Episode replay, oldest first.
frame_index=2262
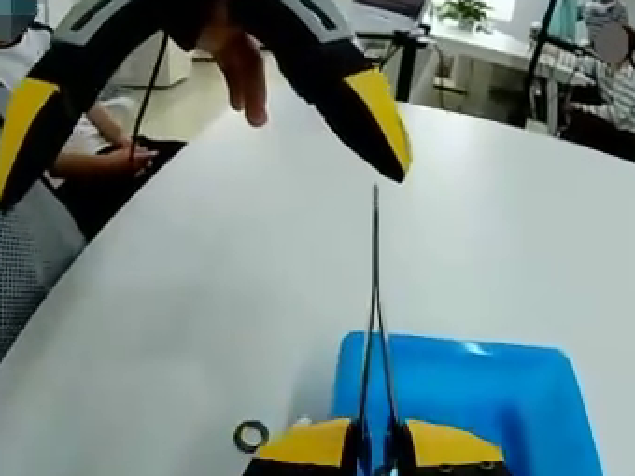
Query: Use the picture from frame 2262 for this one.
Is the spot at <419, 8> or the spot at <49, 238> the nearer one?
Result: The spot at <49, 238> is closer.
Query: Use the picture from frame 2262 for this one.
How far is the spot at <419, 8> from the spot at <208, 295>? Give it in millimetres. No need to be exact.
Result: I get 681 millimeters.
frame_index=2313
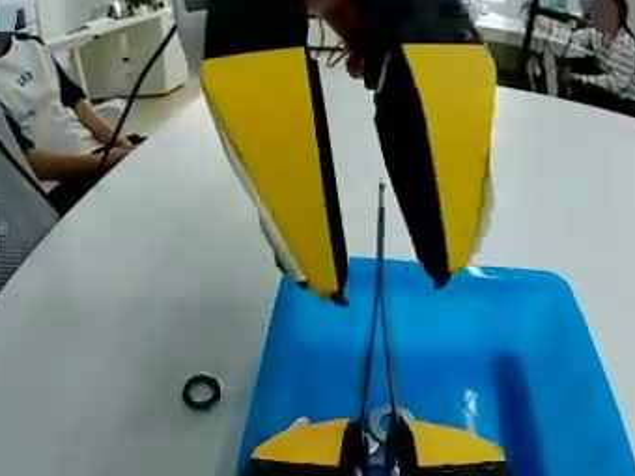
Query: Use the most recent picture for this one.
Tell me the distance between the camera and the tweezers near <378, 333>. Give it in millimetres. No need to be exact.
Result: About 177 millimeters from the camera.
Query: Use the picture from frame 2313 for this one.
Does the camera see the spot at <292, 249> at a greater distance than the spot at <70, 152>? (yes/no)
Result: no
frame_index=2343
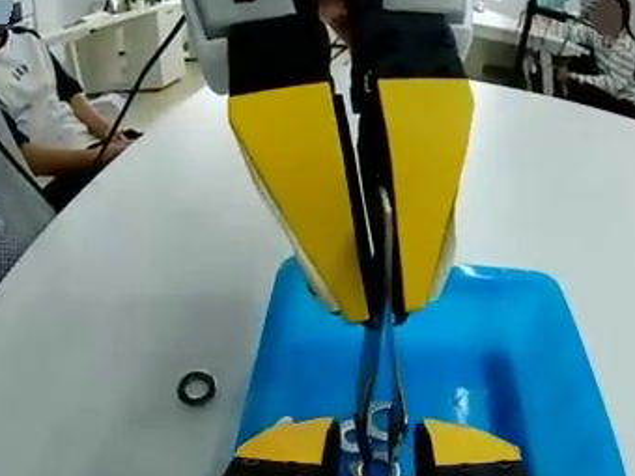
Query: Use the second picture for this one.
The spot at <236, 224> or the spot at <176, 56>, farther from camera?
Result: The spot at <176, 56> is the farther one.
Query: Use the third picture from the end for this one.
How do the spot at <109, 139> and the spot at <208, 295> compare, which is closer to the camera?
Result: Closer: the spot at <208, 295>
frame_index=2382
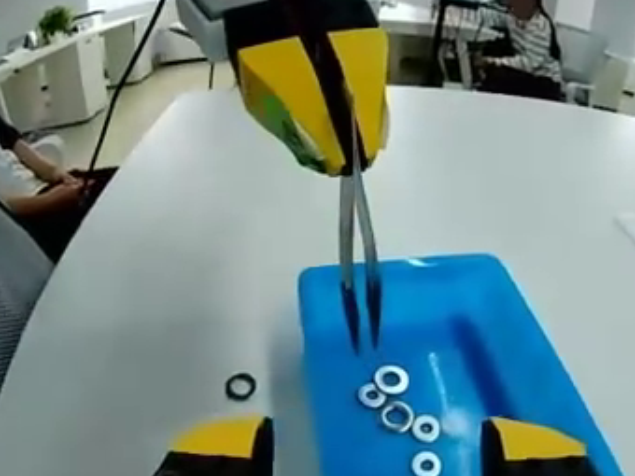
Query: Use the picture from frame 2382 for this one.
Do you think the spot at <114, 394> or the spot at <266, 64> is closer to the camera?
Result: Should be the spot at <266, 64>.
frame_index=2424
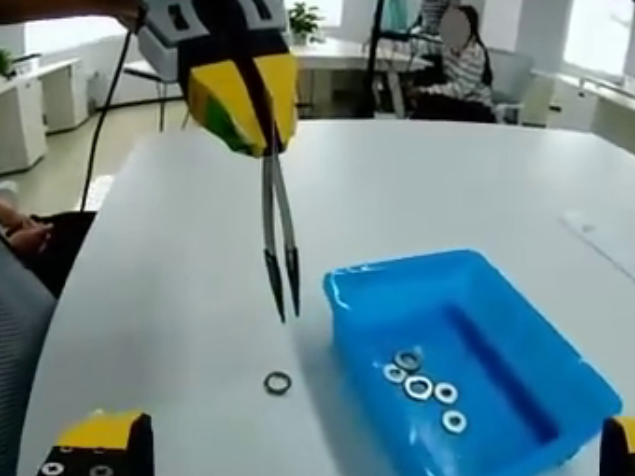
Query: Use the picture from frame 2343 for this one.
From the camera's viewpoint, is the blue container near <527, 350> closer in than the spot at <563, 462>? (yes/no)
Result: no
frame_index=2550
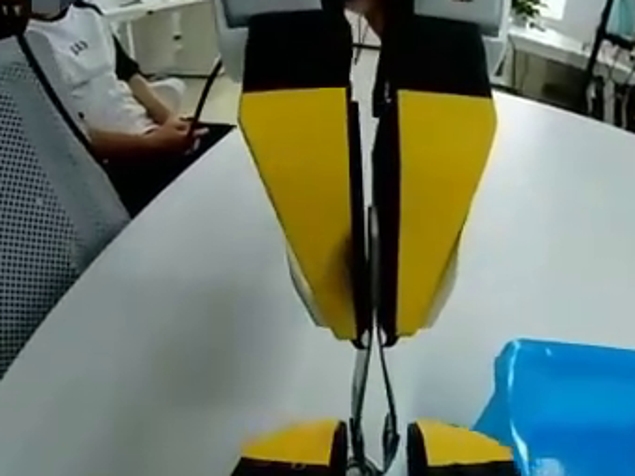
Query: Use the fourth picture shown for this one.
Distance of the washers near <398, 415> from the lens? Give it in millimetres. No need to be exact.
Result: Depth: 196 millimeters.
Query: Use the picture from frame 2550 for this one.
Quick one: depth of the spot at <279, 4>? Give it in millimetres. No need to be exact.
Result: 77 millimeters.
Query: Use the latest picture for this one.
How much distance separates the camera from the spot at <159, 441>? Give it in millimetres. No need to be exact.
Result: It's 142 millimeters away.
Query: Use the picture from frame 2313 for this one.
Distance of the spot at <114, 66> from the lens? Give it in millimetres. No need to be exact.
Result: Maybe 3013 millimeters.
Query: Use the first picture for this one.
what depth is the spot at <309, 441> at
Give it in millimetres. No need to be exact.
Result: Looks like 90 millimeters.
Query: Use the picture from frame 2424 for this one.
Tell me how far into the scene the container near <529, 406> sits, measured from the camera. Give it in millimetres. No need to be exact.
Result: Its depth is about 211 millimeters.
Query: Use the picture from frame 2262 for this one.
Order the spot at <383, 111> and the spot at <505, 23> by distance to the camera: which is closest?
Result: The spot at <383, 111> is the nearer one.
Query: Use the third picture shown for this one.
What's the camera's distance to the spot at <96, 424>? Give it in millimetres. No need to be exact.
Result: Close to 152 millimeters.
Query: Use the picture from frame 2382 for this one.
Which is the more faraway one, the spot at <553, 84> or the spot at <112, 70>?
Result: I think the spot at <112, 70>.
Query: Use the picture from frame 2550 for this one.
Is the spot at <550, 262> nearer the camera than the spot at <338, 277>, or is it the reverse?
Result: Going with the spot at <338, 277>.
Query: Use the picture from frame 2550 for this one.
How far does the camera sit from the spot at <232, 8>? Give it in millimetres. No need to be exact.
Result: It's roughly 78 millimeters from the lens.
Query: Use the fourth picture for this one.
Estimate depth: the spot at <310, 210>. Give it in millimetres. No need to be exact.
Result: Roughly 364 millimeters.
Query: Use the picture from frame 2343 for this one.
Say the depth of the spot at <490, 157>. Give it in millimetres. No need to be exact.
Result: It's 367 millimeters away.
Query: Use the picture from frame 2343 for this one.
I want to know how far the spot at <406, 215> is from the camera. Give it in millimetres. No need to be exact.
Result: Maybe 72 millimeters.
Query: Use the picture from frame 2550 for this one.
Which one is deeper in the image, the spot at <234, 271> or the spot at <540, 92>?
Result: It's the spot at <540, 92>.
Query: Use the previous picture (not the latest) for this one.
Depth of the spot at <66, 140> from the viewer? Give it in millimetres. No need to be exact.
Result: Estimated at 3135 millimeters.
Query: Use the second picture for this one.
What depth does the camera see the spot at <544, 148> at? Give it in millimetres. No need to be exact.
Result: Approximately 391 millimeters.
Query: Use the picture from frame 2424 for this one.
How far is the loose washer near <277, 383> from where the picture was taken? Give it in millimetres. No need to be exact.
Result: Close to 241 millimeters.
